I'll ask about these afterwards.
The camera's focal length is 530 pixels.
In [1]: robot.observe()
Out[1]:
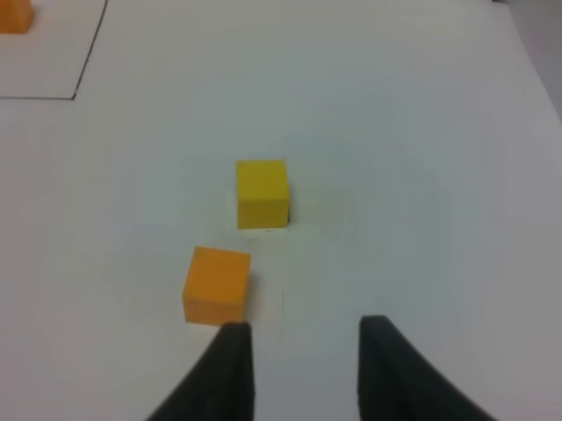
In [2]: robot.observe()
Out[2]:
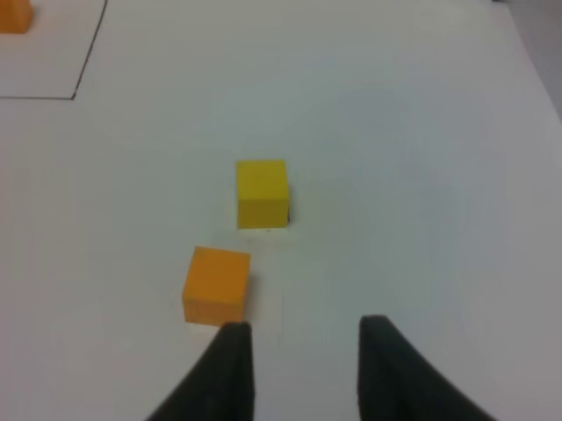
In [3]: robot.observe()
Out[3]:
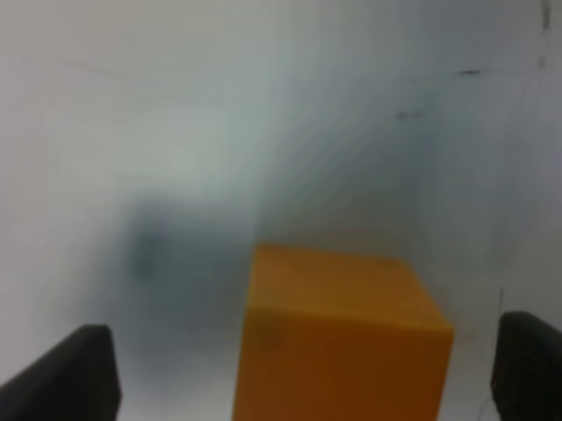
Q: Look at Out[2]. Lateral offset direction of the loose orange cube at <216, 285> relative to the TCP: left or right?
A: left
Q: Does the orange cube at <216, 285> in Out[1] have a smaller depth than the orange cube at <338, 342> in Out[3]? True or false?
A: False.
